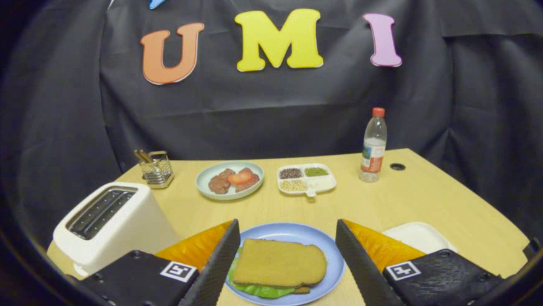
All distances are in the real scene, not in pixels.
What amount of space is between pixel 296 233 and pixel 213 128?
62.0 centimetres

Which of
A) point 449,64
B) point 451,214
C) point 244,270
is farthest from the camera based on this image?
point 449,64

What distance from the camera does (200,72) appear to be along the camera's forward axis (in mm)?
729

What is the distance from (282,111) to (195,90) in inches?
15.14

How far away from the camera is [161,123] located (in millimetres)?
793

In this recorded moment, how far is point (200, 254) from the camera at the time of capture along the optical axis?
0.096 meters

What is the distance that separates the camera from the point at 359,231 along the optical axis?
0.117 m

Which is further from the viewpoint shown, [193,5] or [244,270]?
[193,5]

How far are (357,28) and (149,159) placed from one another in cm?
96.2

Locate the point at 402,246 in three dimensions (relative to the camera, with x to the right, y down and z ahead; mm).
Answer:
(75, 67, 86)

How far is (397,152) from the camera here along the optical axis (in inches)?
25.83

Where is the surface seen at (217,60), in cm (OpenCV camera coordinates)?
(-23.5, -42.7, 71.6)

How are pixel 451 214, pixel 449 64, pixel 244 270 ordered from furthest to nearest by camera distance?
pixel 449 64, pixel 451 214, pixel 244 270

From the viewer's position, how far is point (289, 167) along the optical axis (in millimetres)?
621

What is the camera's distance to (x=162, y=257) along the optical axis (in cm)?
8.3

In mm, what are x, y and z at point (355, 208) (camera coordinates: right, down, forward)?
(189, 150, 412)

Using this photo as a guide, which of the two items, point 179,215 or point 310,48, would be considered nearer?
point 179,215

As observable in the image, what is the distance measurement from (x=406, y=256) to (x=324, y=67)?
2.640 feet

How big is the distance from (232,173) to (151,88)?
1.965ft

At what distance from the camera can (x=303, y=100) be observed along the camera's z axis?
2.517 ft

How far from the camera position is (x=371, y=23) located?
1.961ft

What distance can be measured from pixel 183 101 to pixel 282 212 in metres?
0.656

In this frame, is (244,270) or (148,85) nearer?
(244,270)
